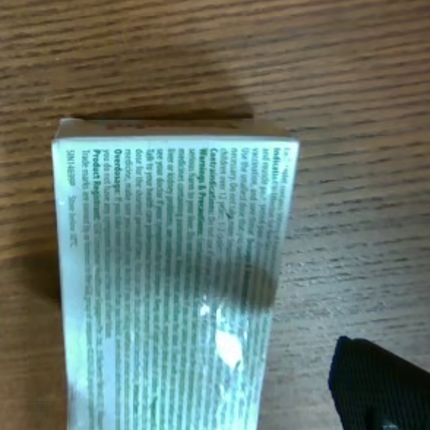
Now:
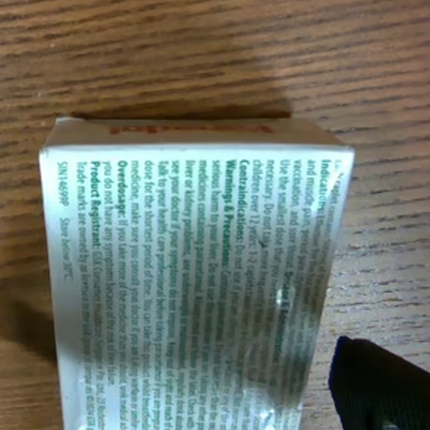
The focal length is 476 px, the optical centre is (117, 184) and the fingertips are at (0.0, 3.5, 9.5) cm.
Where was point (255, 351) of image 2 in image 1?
[225, 306]
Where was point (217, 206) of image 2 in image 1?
[192, 186]
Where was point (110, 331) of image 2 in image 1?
[107, 291]
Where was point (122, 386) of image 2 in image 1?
[117, 339]
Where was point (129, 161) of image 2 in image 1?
[123, 149]
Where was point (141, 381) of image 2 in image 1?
[132, 333]
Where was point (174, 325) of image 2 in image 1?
[160, 284]
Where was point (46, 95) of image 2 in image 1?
[51, 100]
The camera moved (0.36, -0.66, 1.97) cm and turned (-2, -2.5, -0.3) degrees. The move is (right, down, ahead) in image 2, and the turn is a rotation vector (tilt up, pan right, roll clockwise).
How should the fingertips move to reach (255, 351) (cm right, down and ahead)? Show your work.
Match in image 1: (225, 306)
Lens distortion: small
Without the rotation = (225, 306) rotated by (2, 2.5, 0.3) degrees = (245, 290)
Shift in y = 290 - 351 = -61 px
Pixels from centre = 290 - 184 = 106 px
Depth = (focal length * move down - pixels from centre * move ahead) / shift = (476 * (-0.66) - 106 * 1.97) / (-61) = (-314.16 - 208.82) / (-61) = -522.98 / (-61) = 8.6 cm
Right of the camera = (x - centre x) * depth / focal length = (255 - 117) * 8.6 / 476 = 2.5 cm
Down from the camera = (y - centre y) * depth / focal length = (351 - 184) * 8.6 / 476 = 3.0 cm
Offset = (right, down, depth) - fingertips = (2.5, 3.0, 8.6) - (0.0, 3.5, 9.5) = (2.5, -0.5, -0.9) cm
Between the fingers? maybe
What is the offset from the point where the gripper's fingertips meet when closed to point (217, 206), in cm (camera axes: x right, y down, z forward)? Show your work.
Match in image 1: (192, 186)
Lens distortion: small
Without the rotation = (192, 186) rotated by (2, 2.5, 0.3) degrees = (214, 170)
Shift in y = 170 - 206 = -36 px
Pixels from centre = 170 - 184 = -14 px
Depth = (focal length * move down - pixels from centre * move ahead) / shift = (476 * (-0.66) - (-14) * 1.97) / (-36) = (-314.16 - (-27.58)) / (-36) = -286.58 / (-36) = 8.0 cm
Right of the camera = (x - centre x) * depth / focal length = (217 - 117) * 8.0 / 476 = 1.7 cm
Down from the camera = (y - centre y) * depth / focal length = (206 - 184) * 8.0 / 476 = 0.4 cm
Offset = (right, down, depth) - fingertips = (1.7, 0.4, 8.0) - (0.0, 3.5, 9.5) = (1.7, -3.1, -1.5) cm
Between the fingers? no
